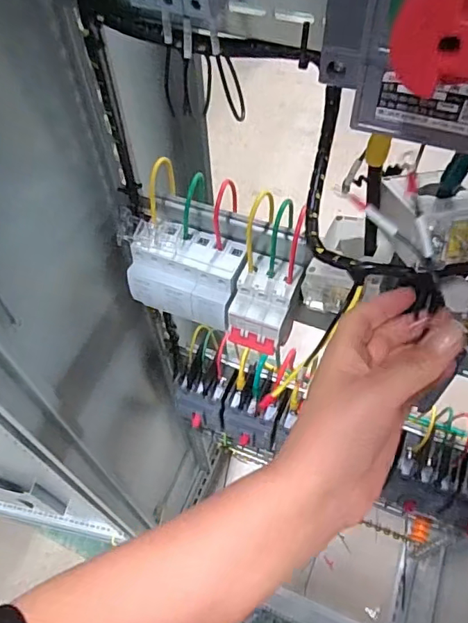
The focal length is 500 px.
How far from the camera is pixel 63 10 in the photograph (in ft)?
1.330

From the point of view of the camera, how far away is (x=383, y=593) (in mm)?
1184

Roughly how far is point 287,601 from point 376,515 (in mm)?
385

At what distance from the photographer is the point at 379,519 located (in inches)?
49.75

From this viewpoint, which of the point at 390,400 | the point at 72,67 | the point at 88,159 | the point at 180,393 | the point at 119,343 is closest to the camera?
the point at 390,400

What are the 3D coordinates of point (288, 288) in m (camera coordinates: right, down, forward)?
(0.050, -0.021, 0.471)

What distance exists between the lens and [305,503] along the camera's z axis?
0.868 ft

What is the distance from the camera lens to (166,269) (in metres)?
0.496

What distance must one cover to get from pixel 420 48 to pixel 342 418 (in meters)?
0.175

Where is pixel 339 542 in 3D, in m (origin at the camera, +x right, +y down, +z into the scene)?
(0.264, 0.580, 1.244)

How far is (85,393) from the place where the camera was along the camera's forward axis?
610 mm

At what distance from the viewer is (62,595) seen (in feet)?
0.925

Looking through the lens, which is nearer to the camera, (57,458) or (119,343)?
(57,458)

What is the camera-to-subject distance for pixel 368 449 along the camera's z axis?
27.0cm

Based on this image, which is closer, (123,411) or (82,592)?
(82,592)

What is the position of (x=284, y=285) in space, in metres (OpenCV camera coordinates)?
(0.047, -0.024, 0.476)

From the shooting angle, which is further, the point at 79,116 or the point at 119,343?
the point at 119,343

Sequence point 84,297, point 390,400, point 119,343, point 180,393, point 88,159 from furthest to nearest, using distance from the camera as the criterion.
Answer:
1. point 180,393
2. point 119,343
3. point 84,297
4. point 88,159
5. point 390,400

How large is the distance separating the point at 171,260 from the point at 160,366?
40.3 centimetres

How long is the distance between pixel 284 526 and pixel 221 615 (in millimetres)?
61

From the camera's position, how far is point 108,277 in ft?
1.949

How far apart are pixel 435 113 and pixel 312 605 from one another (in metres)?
1.015

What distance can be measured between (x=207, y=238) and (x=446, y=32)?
35.5 centimetres
